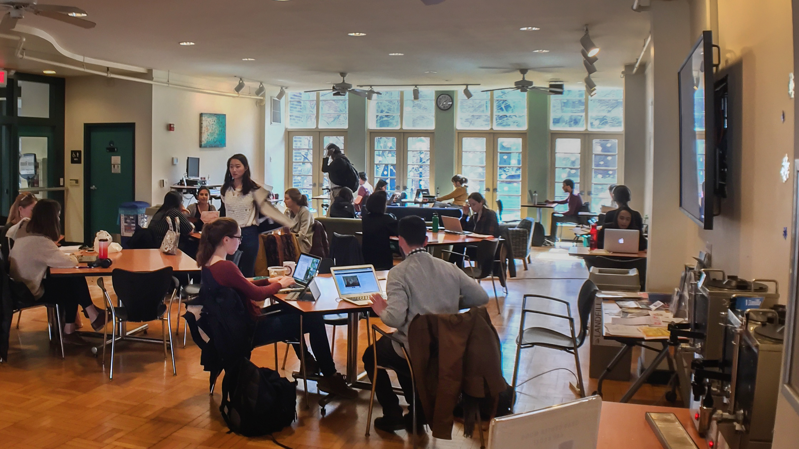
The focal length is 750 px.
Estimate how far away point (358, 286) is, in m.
4.926
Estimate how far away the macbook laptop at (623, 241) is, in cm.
691.4
